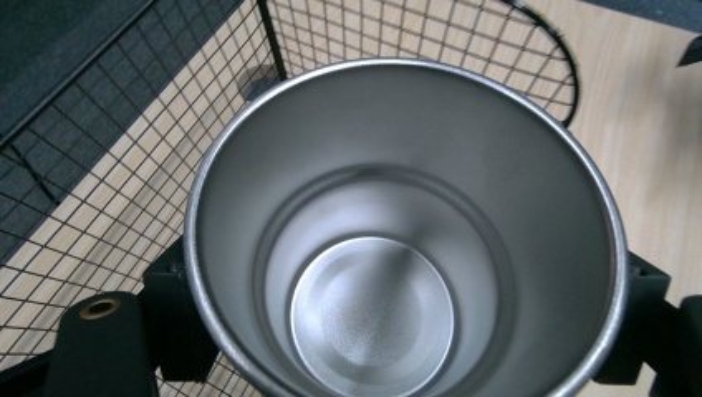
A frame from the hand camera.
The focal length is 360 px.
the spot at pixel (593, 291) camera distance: 60 mm
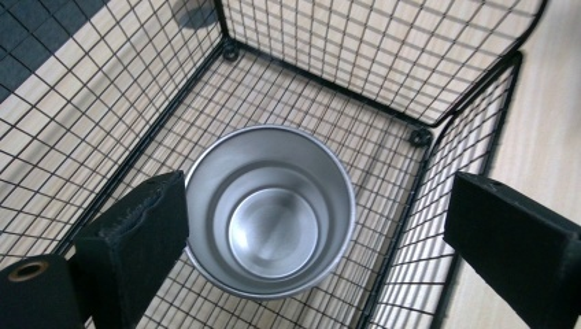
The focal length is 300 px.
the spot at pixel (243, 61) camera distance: 269 mm
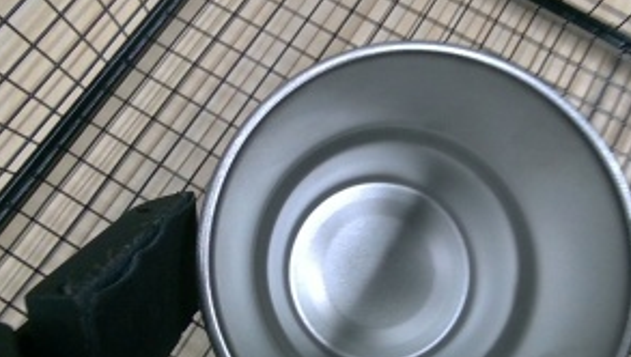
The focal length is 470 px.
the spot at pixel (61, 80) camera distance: 189 mm
